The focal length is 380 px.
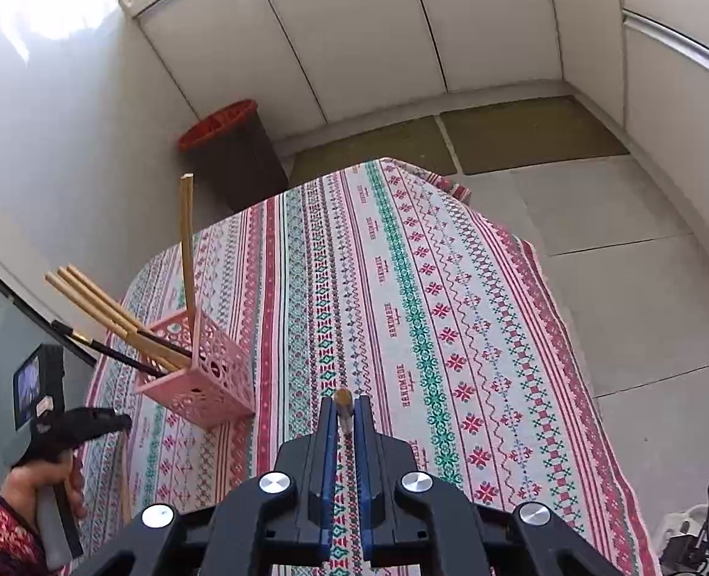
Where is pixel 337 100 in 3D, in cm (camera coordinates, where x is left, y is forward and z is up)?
(5.1, 110.8, 60.5)

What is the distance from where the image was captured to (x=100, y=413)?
29.7 centimetres

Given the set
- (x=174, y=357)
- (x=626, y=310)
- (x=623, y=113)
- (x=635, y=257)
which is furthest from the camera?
(x=623, y=113)

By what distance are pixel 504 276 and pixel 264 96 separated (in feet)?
3.441

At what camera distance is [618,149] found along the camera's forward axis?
2.598 feet

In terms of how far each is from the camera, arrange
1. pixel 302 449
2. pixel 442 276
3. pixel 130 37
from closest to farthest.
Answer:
pixel 302 449 < pixel 442 276 < pixel 130 37

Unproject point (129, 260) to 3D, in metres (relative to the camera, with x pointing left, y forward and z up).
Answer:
(0.531, 0.776, 0.075)

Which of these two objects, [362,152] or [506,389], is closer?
[506,389]

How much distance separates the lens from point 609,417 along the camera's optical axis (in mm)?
446

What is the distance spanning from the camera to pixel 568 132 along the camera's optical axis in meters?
0.896

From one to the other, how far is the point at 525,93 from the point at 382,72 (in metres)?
0.478

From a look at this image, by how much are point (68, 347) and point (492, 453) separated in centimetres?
62.1

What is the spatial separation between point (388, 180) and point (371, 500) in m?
0.485

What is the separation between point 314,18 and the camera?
0.886 metres

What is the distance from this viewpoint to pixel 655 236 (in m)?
0.602

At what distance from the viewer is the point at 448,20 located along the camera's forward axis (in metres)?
0.873

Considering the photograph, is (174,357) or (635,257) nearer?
(174,357)

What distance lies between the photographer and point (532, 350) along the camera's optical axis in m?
0.294

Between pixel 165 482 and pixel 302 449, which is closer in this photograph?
pixel 302 449

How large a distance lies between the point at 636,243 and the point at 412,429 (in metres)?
0.656

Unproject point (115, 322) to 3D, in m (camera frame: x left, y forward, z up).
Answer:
(0.225, 0.302, -0.029)

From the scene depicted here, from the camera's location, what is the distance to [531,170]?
2.765 feet

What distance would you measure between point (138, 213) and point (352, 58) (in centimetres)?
75.6
